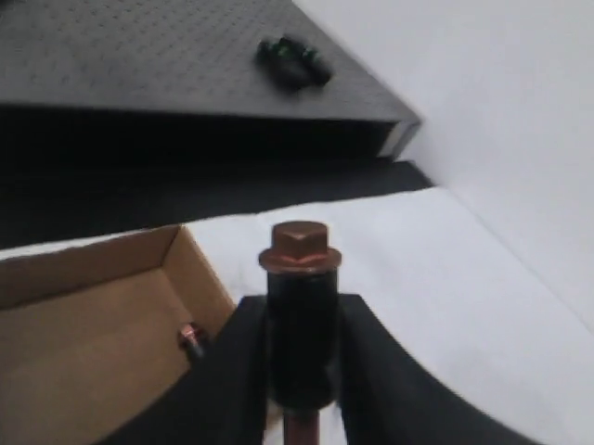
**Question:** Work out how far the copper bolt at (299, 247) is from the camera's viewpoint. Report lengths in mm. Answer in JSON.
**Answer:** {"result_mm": 101}

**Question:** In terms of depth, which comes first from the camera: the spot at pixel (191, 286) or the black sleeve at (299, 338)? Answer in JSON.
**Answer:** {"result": "black sleeve at (299, 338)"}

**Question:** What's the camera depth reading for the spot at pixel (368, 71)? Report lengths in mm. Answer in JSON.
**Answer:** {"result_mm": 897}

